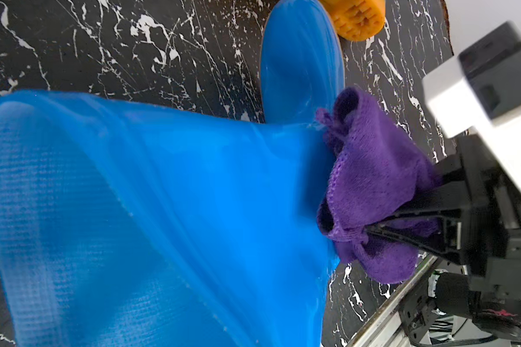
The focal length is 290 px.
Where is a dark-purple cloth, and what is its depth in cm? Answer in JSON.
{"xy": [381, 170], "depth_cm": 19.5}
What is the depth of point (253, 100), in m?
0.311
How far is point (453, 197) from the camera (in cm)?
19.4
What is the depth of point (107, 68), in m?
0.234
